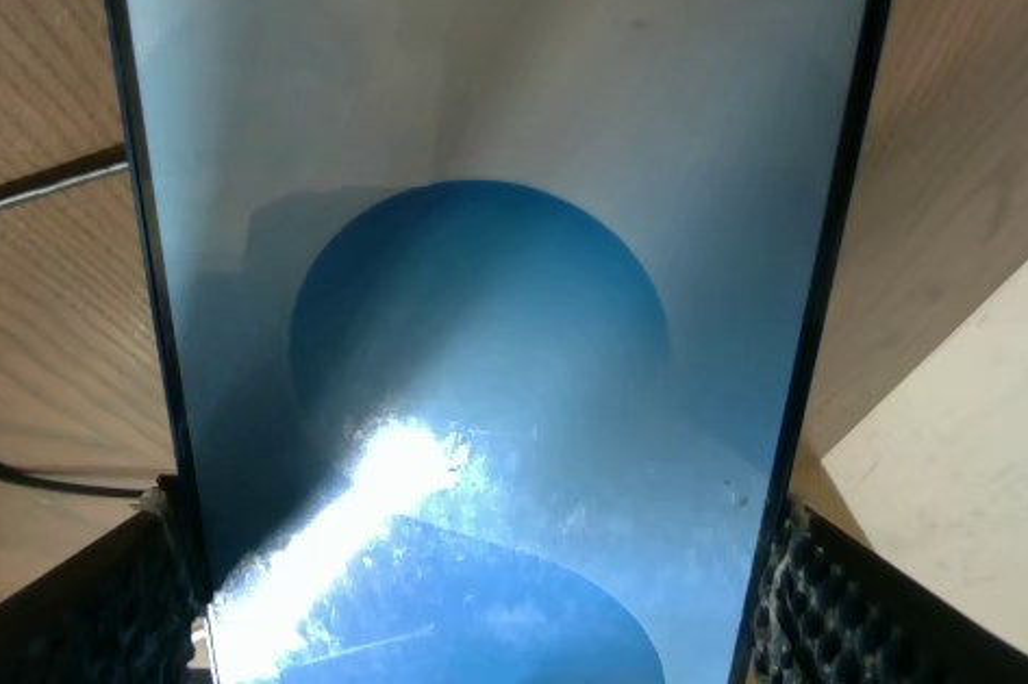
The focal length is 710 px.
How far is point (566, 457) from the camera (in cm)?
8.8
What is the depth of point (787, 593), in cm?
8.5
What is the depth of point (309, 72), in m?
0.073
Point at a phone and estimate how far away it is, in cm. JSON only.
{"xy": [496, 111], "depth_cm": 7.4}
